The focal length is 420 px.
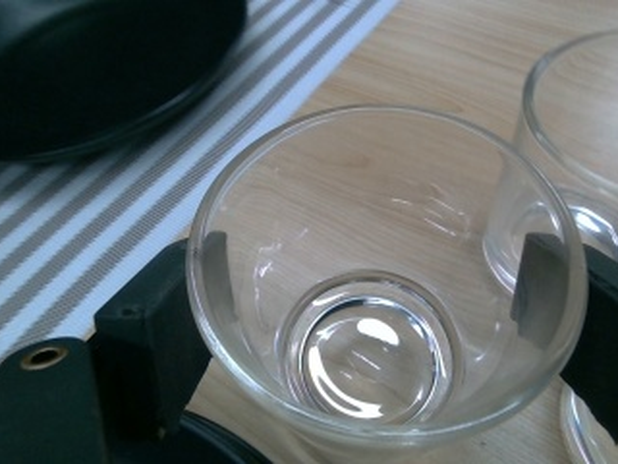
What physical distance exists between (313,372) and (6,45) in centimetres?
34.0

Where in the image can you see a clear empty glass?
[365, 372]

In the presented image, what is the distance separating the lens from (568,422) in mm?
140

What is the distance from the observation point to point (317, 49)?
285mm

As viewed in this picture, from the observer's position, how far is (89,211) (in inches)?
9.19

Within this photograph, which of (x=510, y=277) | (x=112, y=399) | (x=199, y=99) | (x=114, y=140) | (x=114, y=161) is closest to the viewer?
(x=112, y=399)

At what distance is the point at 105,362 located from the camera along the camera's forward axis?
2.66 inches

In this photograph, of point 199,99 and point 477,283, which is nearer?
point 477,283

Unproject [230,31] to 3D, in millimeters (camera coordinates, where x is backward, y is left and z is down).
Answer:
(-270, 49, -127)

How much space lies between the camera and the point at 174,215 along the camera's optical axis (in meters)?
0.223

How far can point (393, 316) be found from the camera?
131 millimetres

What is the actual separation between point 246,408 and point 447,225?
0.356ft

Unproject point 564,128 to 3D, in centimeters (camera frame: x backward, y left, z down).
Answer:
(-21.6, -13.8, -5.6)

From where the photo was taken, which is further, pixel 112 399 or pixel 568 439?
pixel 568 439

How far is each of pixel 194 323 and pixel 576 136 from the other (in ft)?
0.723

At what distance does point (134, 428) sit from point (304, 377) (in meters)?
0.059

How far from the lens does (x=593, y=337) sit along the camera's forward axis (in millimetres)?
71

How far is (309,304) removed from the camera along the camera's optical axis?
0.418ft
